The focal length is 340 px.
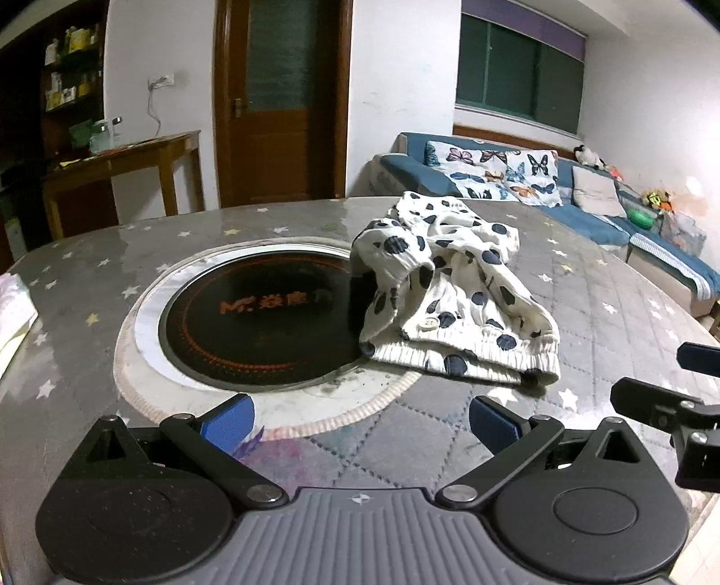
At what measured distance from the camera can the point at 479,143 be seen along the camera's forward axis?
2.07 m

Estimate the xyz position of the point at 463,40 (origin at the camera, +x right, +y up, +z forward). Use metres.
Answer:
(0.947, 2.577, 2.226)

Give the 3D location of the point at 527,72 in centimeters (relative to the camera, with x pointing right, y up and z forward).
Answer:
(171.2, 253.1, 246.9)

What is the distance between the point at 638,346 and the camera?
27.8cm

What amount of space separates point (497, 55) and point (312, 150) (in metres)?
2.16

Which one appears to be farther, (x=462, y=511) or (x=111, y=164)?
(x=111, y=164)

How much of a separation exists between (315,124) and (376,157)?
1.798 feet

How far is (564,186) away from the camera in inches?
91.11

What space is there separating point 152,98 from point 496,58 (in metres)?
3.04

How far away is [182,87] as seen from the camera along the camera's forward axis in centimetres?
152.6

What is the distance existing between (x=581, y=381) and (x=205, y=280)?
1.305 feet

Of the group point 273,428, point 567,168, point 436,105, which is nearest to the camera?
point 273,428

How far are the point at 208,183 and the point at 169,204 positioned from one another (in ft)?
2.61

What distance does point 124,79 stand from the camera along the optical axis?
1.34m

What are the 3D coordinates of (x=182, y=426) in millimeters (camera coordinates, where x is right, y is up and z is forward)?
(-54, -33, 85)

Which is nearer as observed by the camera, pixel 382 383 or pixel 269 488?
pixel 269 488

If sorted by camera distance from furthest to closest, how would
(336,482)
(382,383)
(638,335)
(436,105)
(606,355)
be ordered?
(436,105) → (638,335) → (606,355) → (382,383) → (336,482)

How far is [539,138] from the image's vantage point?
265.8 centimetres

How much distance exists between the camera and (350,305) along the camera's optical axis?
32.4 centimetres

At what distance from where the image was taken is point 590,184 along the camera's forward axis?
228.9cm

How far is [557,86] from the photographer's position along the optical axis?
2555 mm

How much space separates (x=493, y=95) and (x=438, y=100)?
119.9 centimetres

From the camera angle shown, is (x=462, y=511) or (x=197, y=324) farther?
(x=197, y=324)
